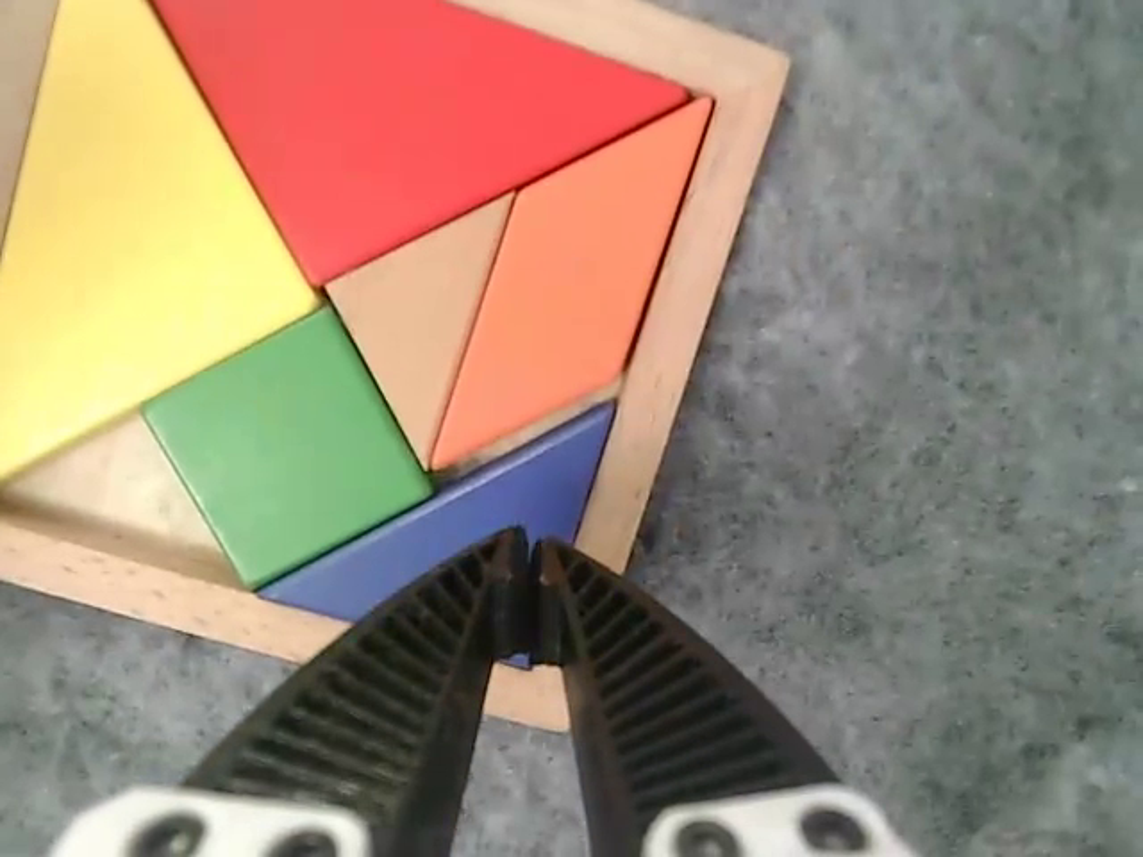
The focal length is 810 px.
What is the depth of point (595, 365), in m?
0.137
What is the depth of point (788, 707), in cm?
15.5
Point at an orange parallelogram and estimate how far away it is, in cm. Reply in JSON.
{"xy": [572, 270], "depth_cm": 13.6}
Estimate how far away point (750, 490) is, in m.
0.150
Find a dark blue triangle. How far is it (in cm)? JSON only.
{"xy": [456, 527], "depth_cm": 14.1}
